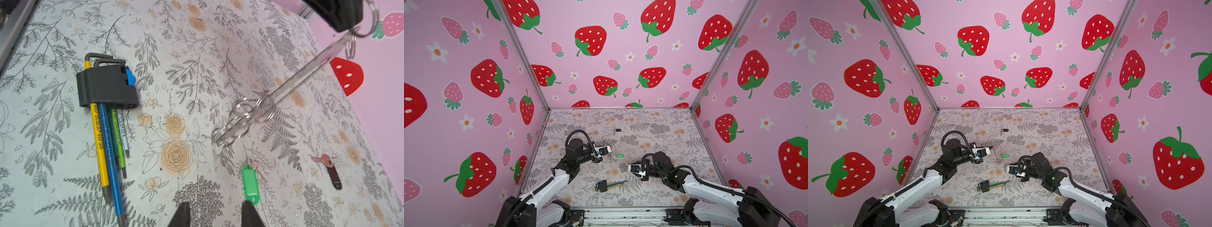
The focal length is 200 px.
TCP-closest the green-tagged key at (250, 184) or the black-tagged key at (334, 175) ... the green-tagged key
